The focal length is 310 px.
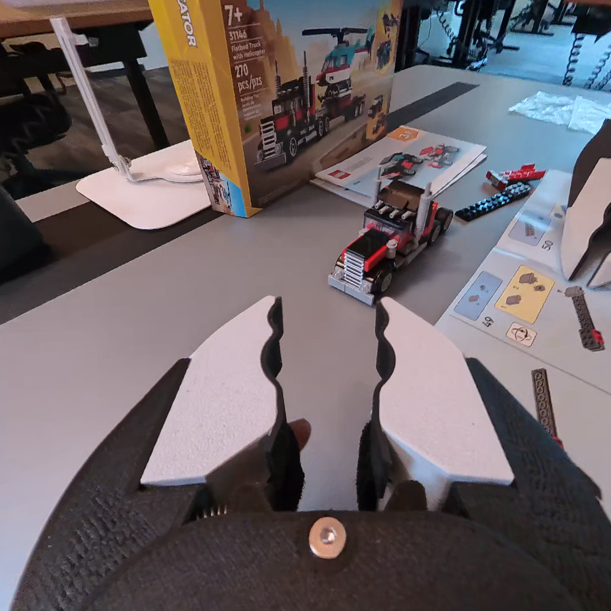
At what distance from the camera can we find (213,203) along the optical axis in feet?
1.083

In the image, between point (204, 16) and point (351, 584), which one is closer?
point (351, 584)

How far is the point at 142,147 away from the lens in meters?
2.390

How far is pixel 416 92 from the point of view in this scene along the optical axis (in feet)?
1.947

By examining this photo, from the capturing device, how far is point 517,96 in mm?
553

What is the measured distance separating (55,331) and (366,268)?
22.1 cm

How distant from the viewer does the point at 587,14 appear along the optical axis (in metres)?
1.286

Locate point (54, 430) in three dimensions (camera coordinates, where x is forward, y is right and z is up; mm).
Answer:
(182, -136, -70)

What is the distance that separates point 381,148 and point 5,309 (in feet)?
1.384

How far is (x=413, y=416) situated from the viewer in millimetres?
70

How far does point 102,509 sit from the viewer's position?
0.191 ft

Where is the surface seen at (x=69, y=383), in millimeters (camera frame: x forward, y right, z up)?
(203, -141, -49)

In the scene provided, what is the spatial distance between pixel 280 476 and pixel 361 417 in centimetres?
5.2

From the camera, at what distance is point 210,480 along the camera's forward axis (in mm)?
62

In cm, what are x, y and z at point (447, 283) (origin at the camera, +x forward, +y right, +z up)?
(23.9, 11.6, 1.7)

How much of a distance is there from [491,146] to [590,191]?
231 mm

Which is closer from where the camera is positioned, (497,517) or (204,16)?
(497,517)

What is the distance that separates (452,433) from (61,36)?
0.390 m

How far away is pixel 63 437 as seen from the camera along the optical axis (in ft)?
0.585

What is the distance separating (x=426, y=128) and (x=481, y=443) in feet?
1.696
